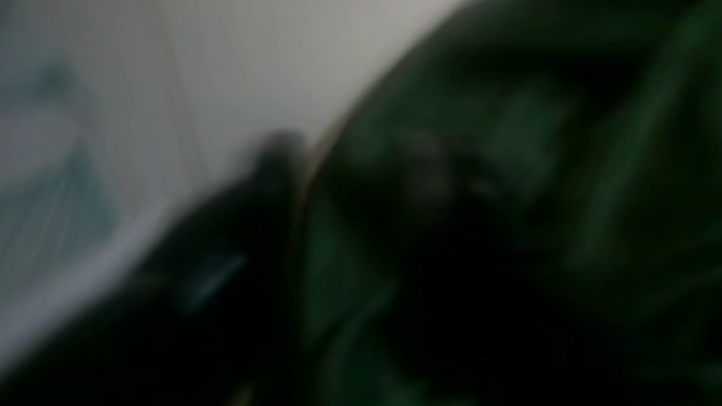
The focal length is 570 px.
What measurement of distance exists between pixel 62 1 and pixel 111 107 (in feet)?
0.14

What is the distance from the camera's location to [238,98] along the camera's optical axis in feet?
0.54

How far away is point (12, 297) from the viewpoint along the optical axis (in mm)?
151

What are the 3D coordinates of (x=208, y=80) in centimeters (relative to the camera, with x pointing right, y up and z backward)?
(-4.5, 3.6, -16.7)

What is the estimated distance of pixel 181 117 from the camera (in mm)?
164

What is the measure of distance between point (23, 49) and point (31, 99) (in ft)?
0.06

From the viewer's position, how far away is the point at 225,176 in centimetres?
15.7

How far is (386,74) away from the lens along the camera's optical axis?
160 mm

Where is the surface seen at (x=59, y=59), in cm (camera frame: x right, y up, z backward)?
(-9.2, 4.4, -17.3)

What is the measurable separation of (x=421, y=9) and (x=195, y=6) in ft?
0.23

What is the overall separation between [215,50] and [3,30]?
6.9 centimetres

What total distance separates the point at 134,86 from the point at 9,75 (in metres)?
0.04

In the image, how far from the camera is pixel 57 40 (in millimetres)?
175

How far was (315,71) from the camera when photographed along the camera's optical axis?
0.17 meters

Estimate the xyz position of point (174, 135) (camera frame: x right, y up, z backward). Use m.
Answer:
(-0.053, 0.019, -0.162)

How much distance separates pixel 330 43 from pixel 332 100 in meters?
0.02

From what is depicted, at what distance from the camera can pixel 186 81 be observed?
0.550ft

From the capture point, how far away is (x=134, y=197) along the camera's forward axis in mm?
157
